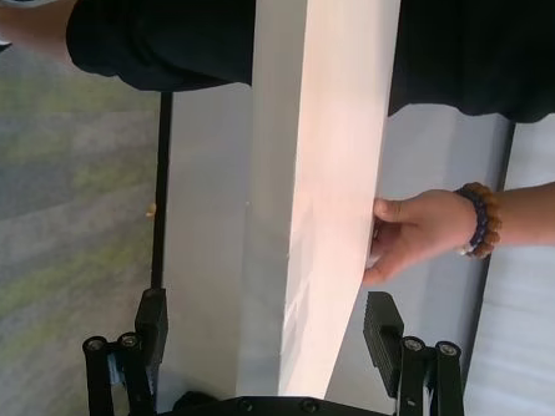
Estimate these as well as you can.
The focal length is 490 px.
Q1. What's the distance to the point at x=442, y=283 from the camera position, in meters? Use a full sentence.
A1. The z-distance from the camera to the point at x=442, y=283 is 1.385 m.

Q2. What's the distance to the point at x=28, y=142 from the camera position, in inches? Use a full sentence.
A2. From where the picture was taken, the point at x=28, y=142 is about 40.8 in away.

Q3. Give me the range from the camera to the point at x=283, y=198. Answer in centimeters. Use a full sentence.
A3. The depth of the point at x=283, y=198 is 15.2 cm.

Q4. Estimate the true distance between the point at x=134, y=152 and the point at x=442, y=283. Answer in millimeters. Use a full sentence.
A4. Measured point to point, the point at x=134, y=152 and the point at x=442, y=283 are 944 mm apart.

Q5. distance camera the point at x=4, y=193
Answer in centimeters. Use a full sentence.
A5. The distance from the camera to the point at x=4, y=193 is 100.0 cm.

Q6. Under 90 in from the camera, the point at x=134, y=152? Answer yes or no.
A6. yes

